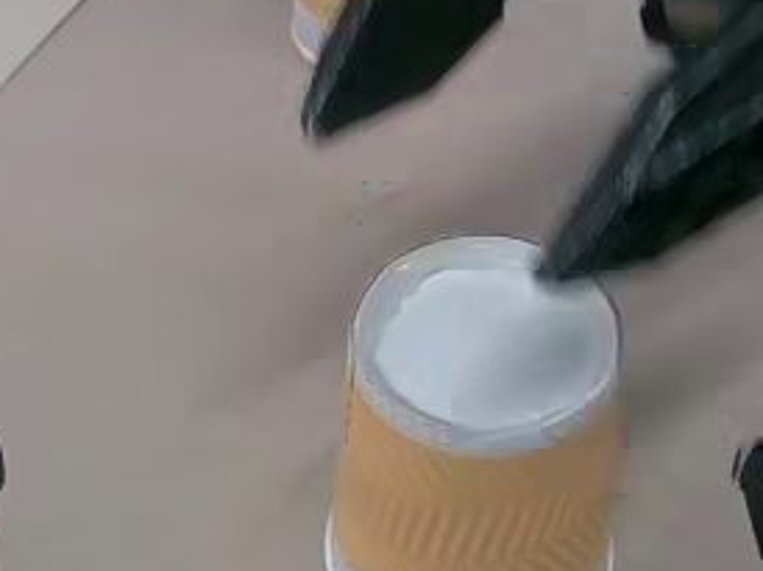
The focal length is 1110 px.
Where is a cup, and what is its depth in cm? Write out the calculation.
Position in the image: (469, 544)
Edge pixels: (344, 445), (618, 471)
Span in the image = √((618 - 344)² + (471 - 445)²) = 275 px
True span ≈ 5.4 cm
Depth = focal length × true span / span in the image = 1110 × 5.4 / 275 = 21.8 cm
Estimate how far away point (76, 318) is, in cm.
32.9
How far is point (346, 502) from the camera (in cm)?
23.7
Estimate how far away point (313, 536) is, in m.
0.275
